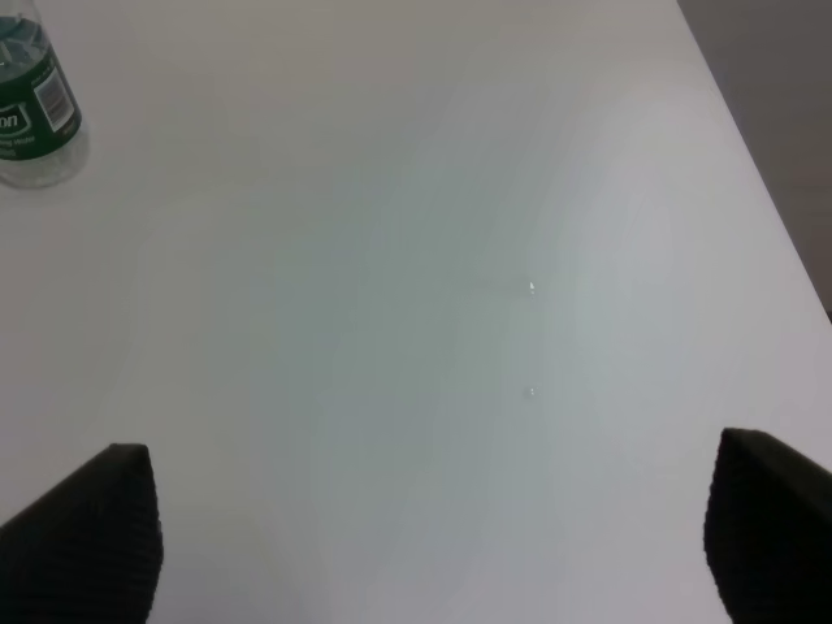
Say how far the tool tip is from the bottle seen at (44, 139).
Options: 267 mm | 402 mm | 604 mm | 178 mm
402 mm
